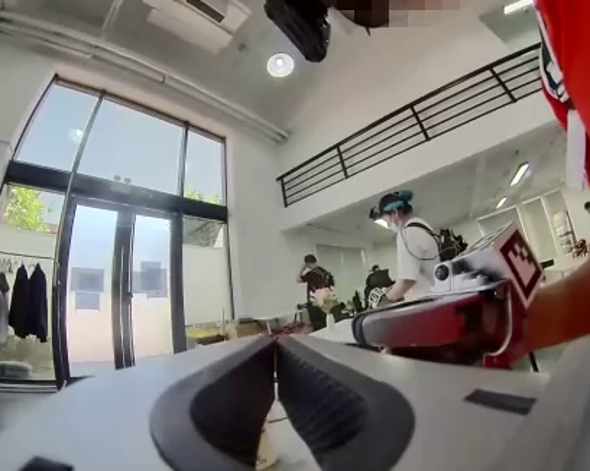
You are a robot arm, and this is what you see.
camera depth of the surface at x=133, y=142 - 114in.
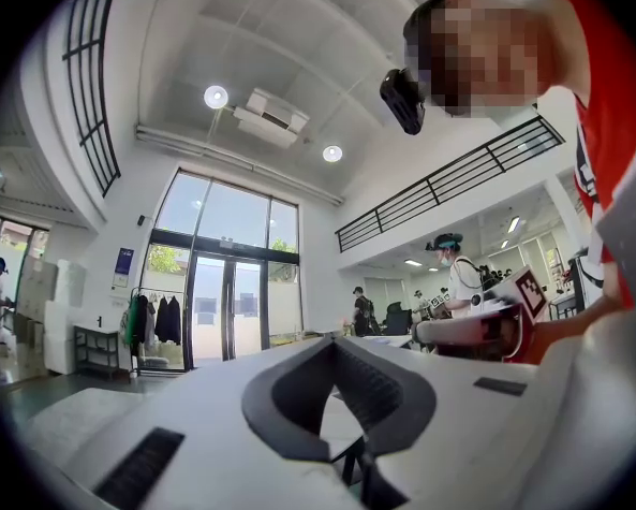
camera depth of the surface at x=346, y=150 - 175in.
